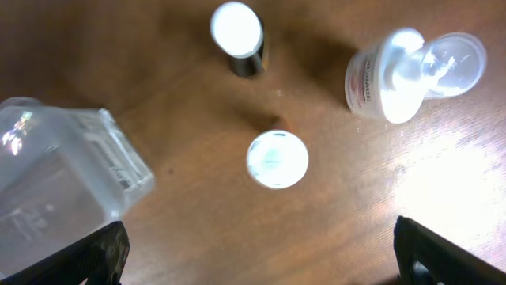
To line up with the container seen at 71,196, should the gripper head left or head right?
Left.

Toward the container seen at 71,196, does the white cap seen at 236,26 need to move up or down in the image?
Down.

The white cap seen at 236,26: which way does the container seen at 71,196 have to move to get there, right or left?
Right.

